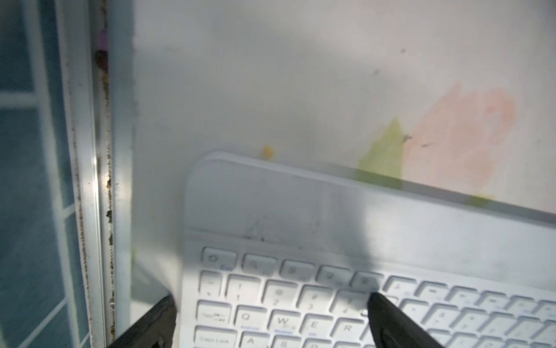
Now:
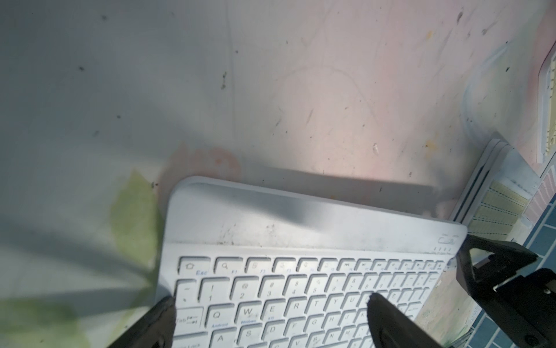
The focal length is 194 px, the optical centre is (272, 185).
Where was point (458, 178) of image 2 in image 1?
out of view
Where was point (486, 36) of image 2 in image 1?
out of view
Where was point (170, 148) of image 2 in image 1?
[441, 96]
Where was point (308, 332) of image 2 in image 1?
out of view
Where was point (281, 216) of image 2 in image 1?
moved
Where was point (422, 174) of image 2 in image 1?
out of view
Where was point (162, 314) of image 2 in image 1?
on the gripper
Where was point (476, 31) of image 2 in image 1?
out of view
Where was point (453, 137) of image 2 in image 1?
out of view
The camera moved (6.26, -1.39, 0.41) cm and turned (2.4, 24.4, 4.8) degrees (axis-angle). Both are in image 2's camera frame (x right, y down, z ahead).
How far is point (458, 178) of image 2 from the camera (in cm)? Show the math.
Same point in image 1: out of view, so can't triangulate
Depth by eye ≈ 21.3 cm
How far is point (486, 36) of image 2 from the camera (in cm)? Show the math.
Same point in image 1: out of view, so can't triangulate
Depth by eye ≈ 15.1 cm
